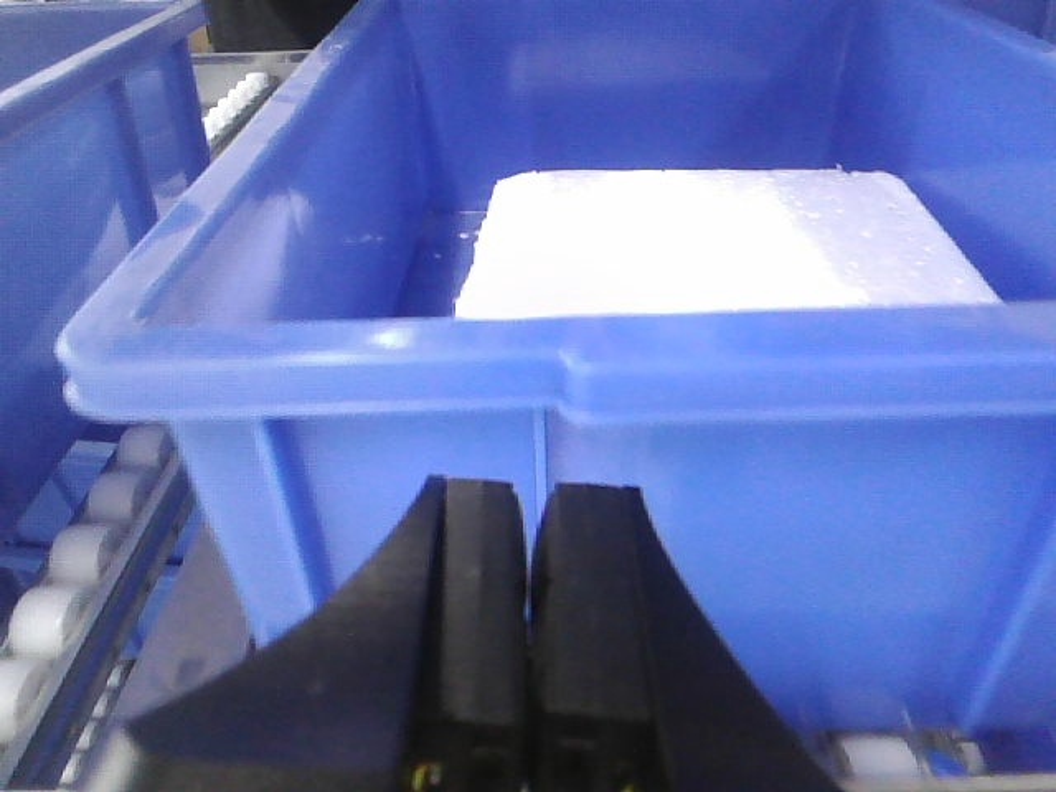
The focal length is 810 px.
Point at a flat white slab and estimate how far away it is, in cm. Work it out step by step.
Pixel: (726, 246)
Endpoints: (473, 247), (945, 231)
Size in the image = sqrt((945 - 473)^2 + (247 - 231)^2) = 472 px
Physical size ≈ 23.5 cm
Depth = focal length * physical size / size in the image = 810 * 23.5 / 472 = 40.3 cm
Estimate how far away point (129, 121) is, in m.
0.469
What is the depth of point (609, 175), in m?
0.503
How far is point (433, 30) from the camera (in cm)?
56.8
